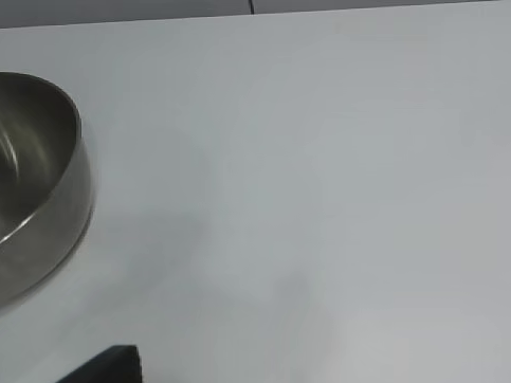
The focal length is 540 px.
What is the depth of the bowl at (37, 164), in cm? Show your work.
True size ≈ 15.6 cm
Opposite edges: (39, 78), (39, 280)
Size in the image = 280 - 78 = 202 px
Distance from the camera = focal length × true size / size in the image = 540 × 15.6 / 202 = 41.7 cm
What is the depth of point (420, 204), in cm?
43.6
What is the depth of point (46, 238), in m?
0.353
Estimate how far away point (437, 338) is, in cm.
36.2
